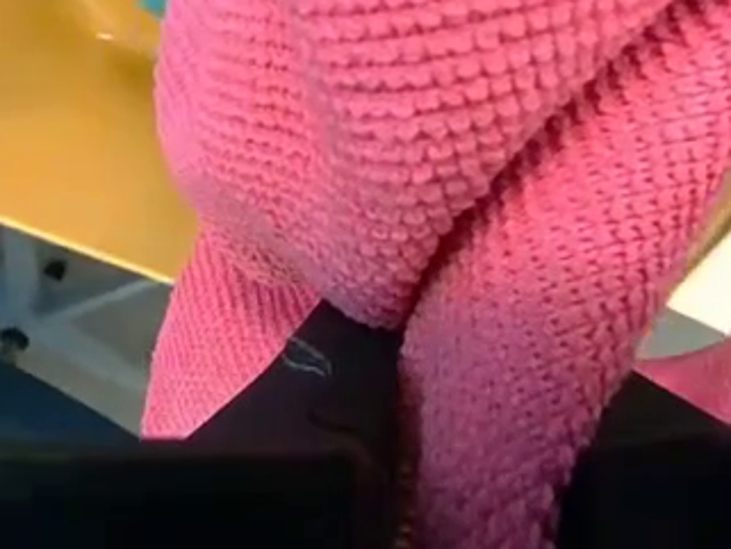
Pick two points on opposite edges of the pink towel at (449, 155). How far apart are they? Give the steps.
True size ~ 6.6 cm
Edge pixels: (161, 140), (730, 171)
Size in the image = sqrt((730 - 161)**2 + (171 - 140)**2) = 570 px
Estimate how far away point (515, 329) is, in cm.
6.8
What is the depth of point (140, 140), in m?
0.302
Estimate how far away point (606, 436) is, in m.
0.058
